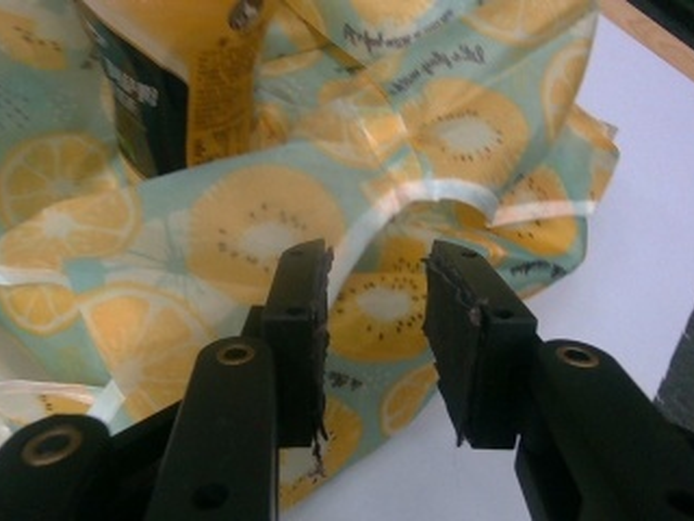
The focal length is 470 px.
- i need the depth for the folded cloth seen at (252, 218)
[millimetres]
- around 143 mm
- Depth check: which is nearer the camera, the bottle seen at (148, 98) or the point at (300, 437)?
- the point at (300, 437)
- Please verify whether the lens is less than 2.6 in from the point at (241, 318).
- no
